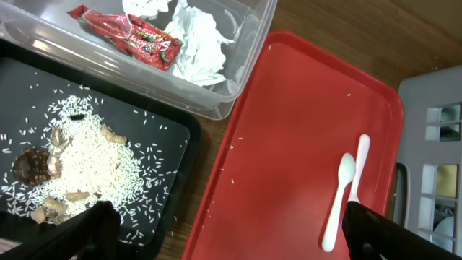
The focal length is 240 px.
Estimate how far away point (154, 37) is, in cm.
30.3
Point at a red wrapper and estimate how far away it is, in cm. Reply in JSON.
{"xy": [140, 39], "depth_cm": 30.1}
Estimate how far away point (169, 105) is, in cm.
29.5
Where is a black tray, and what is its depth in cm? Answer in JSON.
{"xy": [23, 62], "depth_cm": 27.9}
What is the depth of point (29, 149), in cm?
26.5
